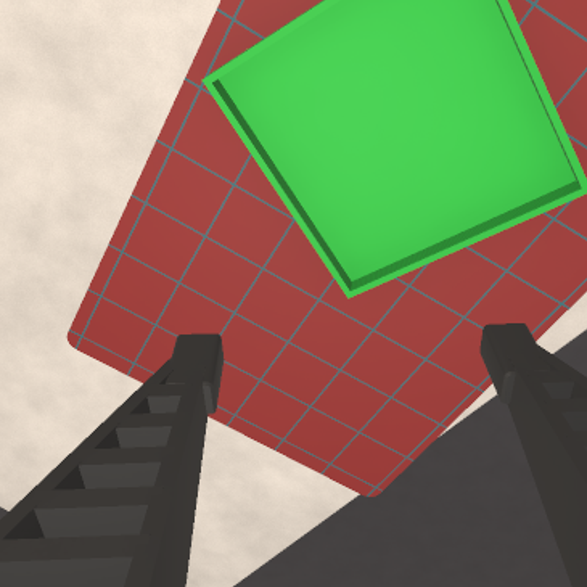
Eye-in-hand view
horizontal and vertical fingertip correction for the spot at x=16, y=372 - Left 197mm; down 183mm
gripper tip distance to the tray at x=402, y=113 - 169mm
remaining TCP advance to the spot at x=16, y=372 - 200mm
